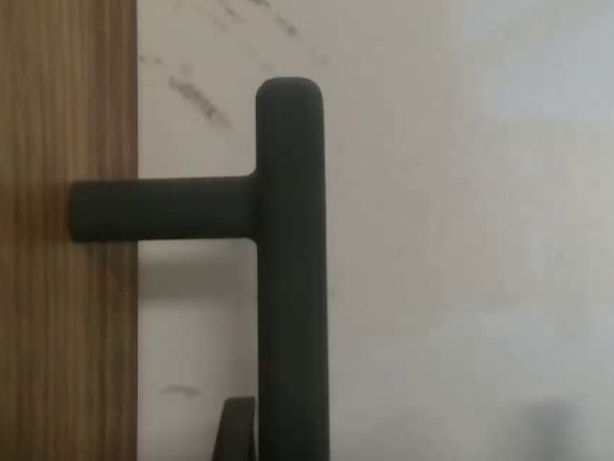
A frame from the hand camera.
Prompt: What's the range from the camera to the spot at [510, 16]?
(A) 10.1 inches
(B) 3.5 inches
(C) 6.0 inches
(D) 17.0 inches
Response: A

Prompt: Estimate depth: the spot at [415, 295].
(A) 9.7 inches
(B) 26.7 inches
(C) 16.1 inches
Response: A

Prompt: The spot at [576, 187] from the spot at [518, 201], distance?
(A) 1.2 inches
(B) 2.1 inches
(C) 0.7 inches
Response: C

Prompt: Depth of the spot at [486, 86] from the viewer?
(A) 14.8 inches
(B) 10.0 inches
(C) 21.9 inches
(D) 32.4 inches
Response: B

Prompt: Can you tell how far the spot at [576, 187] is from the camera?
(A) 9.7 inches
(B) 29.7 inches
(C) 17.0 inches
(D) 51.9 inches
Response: A

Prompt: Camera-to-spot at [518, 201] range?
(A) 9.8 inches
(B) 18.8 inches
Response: A

